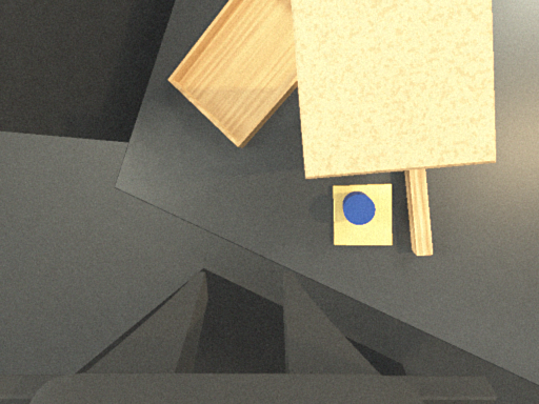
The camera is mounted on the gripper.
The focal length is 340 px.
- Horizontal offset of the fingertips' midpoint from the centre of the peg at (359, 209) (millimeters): 55
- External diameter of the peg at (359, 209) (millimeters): 29
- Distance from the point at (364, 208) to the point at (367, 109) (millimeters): 217
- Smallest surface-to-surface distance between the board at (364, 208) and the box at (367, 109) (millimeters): 20
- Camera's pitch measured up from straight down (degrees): 13
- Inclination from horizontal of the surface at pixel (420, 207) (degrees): 0
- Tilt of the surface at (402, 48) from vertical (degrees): 90
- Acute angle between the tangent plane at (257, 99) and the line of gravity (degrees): 90
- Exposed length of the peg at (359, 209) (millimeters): 38
